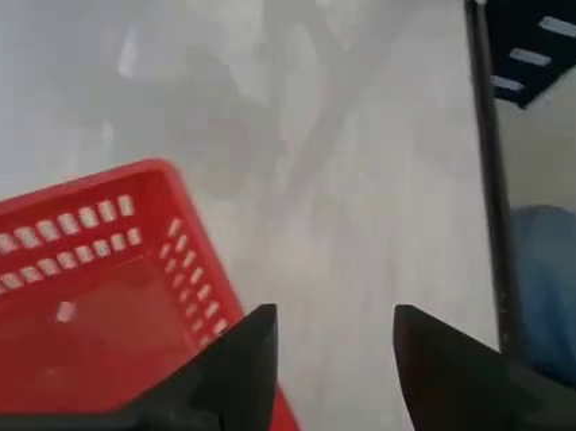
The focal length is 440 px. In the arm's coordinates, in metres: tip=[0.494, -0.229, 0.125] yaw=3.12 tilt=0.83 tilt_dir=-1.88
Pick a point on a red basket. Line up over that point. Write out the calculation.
Red basket: pixel (16, 290)
Spot straight below the gripper: (242, 386)
Offset right in the picture ≈ -0.112 m
Offset up in the picture ≈ 0.041 m
Picture right, in the arm's axes = (cos(yaw), sin(yaw)) = (cos(3.12), sin(3.12)) = (-1.000, 0.022)
Picture up, in the arm's axes = (-sin(yaw), cos(yaw)) = (-0.022, -1.000)
Move = offset right · picture right + offset up · picture up = -0.112 · (-1.000, 0.022) + 0.041 · (-0.022, -1.000) = (0.111, -0.043) m
New position = tip + move = (0.494, -0.229) + (0.111, -0.043) = (0.605, -0.272) m
Distance to move = √(0.111² + (-0.043)²) = 0.119 m
Lined up before moving (within 0.02 m)? 0.119 ≥ 0.02, so no
